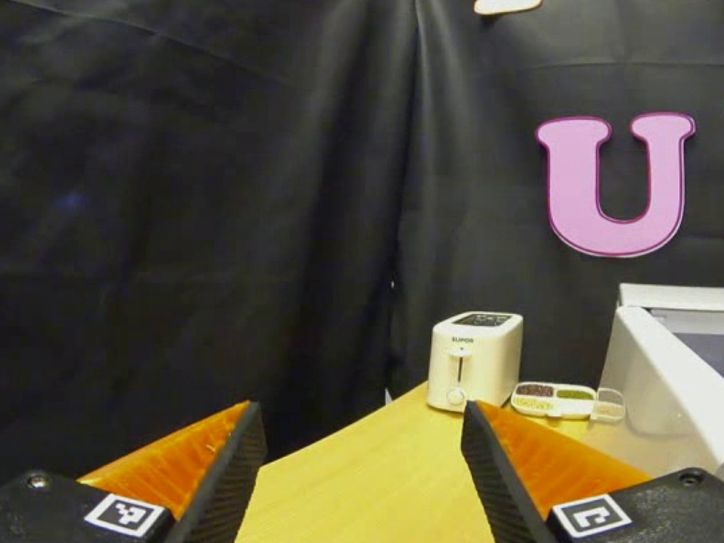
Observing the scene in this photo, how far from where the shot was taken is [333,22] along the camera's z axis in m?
0.692

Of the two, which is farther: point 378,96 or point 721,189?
point 378,96

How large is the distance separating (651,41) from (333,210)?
2.411ft

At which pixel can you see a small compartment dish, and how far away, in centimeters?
(569, 399), 62.9 centimeters

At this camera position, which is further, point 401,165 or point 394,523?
point 401,165

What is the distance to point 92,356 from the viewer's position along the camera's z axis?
1.486 feet

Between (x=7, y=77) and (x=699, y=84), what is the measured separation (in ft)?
3.463

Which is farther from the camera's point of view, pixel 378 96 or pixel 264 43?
pixel 378 96

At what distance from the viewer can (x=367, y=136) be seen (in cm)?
80.1

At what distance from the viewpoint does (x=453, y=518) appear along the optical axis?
0.354m

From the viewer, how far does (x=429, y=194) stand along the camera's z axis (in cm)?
87.9

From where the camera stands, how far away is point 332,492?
405 millimetres

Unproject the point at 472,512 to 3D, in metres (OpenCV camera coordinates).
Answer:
(0.108, 0.280, 0.362)

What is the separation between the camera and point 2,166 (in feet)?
1.115

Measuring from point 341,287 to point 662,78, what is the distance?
0.756 m

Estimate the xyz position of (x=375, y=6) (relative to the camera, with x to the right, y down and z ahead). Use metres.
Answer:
(0.030, -0.666, 0.790)

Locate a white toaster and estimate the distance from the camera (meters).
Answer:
[475, 360], 0.608 meters

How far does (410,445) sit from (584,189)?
0.581 meters

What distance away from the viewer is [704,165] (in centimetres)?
55.2
